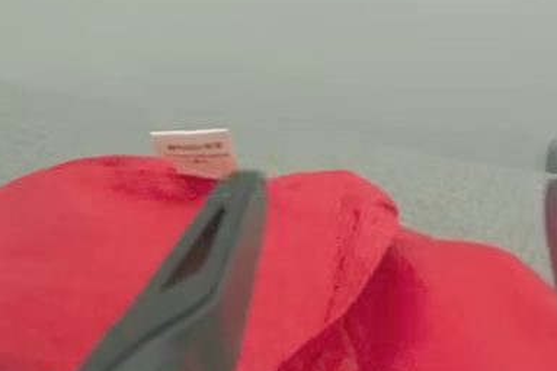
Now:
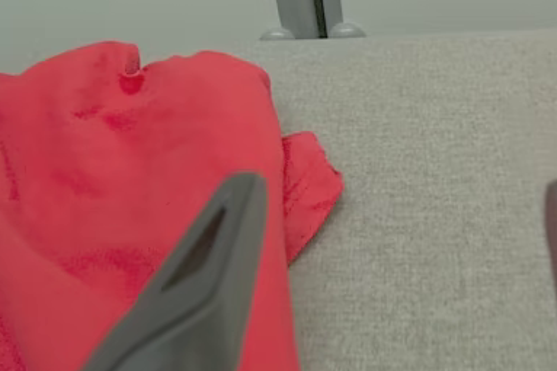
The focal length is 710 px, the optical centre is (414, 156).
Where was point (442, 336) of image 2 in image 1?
out of view
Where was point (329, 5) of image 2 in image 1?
out of view
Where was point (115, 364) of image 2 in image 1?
on the gripper
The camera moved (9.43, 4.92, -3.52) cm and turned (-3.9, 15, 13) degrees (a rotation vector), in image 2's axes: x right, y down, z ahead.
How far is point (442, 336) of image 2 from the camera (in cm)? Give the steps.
In image 1: out of view, so can't triangulate
Estimated depth ≈ 21.2 cm
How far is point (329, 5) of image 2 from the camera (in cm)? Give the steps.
In image 1: out of view, so can't triangulate
Estimated depth ≈ 68.9 cm
